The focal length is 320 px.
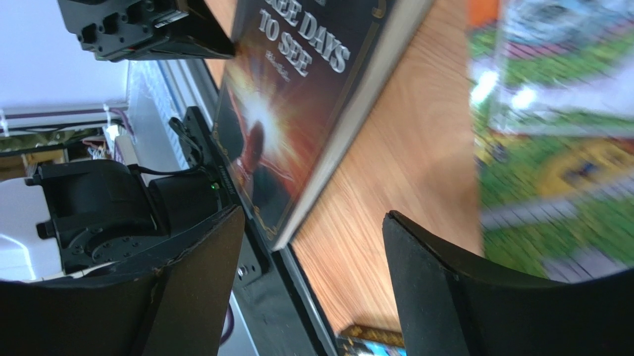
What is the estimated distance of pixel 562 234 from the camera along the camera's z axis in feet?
0.286

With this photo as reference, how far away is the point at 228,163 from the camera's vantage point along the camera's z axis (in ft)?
1.040

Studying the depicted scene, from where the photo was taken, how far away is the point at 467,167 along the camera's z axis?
0.145m

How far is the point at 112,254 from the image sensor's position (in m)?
0.251

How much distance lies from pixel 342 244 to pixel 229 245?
112 millimetres

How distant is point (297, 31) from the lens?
19.6 centimetres

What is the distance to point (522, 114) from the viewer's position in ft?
0.292

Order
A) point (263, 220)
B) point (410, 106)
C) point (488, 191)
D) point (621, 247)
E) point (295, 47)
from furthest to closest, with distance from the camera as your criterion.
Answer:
point (263, 220) → point (295, 47) → point (410, 106) → point (488, 191) → point (621, 247)

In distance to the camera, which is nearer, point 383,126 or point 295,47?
point 383,126

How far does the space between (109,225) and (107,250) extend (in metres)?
0.022

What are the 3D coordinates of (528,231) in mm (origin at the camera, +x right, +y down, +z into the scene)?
(63, 16, 93)

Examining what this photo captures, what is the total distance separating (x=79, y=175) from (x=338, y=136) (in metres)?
0.212

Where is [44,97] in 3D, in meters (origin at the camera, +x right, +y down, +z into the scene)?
(-0.435, -0.129, 0.512)

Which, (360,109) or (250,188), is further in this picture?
(250,188)

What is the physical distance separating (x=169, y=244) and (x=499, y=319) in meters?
0.088

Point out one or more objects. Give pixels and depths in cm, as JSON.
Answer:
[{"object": "orange-green book", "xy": [551, 148], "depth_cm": 8.6}]

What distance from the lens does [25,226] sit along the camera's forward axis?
0.215m

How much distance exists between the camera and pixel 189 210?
30.2 centimetres
